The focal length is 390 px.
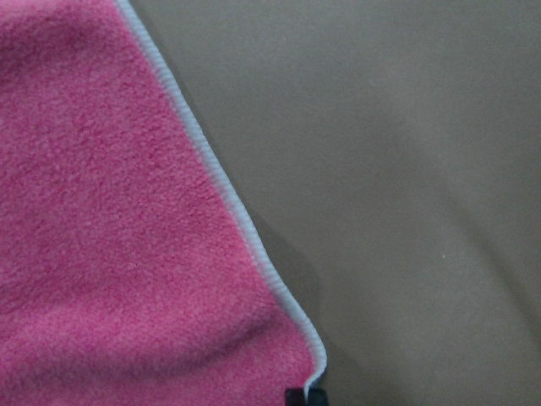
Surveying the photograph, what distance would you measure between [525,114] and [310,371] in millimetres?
137

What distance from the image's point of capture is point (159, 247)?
166 millimetres

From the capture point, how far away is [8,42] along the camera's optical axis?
0.164m

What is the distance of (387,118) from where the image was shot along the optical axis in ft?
0.532

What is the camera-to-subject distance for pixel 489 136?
16.0 centimetres

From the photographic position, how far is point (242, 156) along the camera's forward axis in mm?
166

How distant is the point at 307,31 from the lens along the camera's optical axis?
163 millimetres

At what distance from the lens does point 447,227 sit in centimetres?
16.2

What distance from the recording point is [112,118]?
6.54 inches

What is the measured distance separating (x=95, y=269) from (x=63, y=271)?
1.4 centimetres

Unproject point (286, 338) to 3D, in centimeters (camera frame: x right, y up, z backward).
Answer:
(0.6, -5.7, -16.3)

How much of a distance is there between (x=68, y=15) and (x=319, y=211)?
134 millimetres

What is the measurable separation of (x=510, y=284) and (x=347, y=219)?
0.072m

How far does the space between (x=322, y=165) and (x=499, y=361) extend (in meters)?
0.110

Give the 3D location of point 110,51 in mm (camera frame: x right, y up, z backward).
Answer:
(-68, 64, -165)

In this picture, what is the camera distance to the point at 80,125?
16.7cm

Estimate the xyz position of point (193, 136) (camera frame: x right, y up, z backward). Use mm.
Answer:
(-33, 27, -165)
